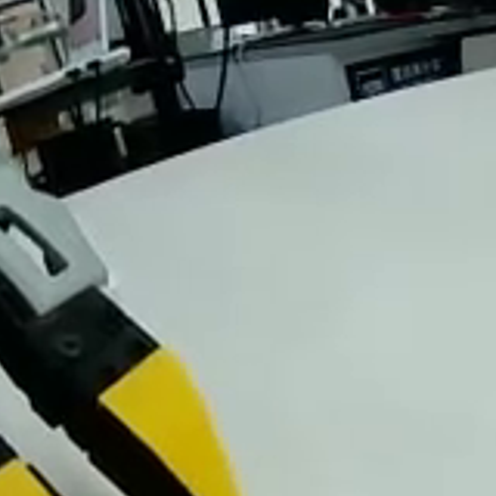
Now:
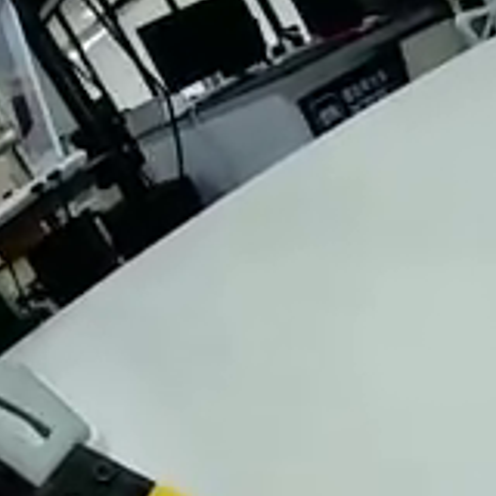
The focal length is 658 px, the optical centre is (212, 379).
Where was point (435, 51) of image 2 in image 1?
[495, 55]
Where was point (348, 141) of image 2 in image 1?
[402, 105]
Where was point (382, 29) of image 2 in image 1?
[448, 22]
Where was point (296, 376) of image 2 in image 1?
[297, 305]
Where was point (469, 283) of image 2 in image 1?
[491, 263]
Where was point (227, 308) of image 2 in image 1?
[239, 229]
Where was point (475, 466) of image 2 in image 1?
[467, 431]
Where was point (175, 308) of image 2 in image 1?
[184, 217]
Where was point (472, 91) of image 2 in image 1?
out of view
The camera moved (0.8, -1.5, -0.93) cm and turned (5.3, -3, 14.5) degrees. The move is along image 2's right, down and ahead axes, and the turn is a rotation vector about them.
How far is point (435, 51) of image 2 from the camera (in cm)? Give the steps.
Match in image 1: (495, 55)
Lens distortion: too large to triangulate
Depth ≈ 200.3 cm
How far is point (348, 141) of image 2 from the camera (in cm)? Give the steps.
Match in image 1: (402, 105)
Lens distortion: too large to triangulate
Depth ≈ 65.2 cm
